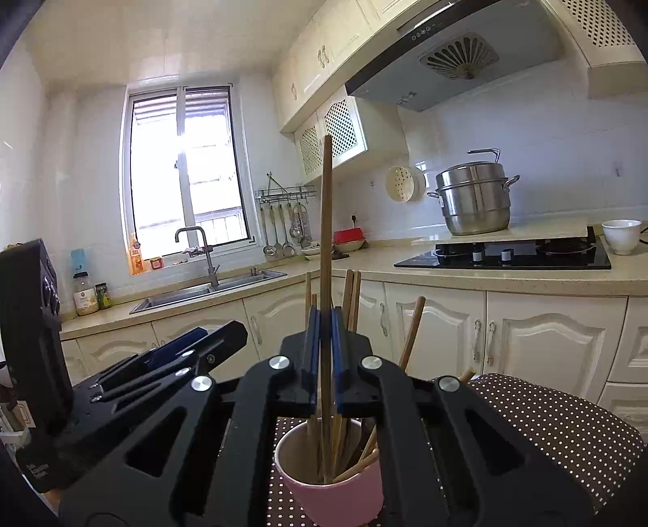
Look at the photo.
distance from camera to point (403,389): 6.4 cm.
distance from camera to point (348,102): 119.1 cm.
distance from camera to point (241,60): 140.0 cm.
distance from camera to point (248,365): 102.1 cm.
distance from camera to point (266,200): 166.3 cm.
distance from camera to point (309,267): 137.1 cm.
